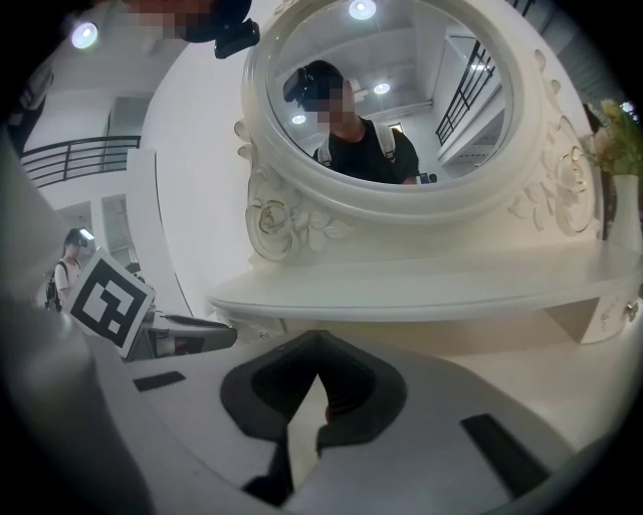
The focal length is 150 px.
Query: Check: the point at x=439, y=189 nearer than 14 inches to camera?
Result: yes
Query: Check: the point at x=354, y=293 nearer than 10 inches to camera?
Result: yes
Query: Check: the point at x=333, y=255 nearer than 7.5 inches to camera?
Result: no
